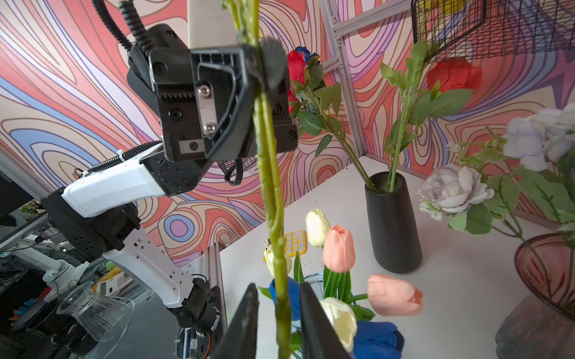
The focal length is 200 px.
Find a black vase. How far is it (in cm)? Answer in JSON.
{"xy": [393, 223], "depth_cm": 40.7}
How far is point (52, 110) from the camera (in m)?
0.534
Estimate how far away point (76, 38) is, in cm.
50.3
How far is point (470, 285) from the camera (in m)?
0.391
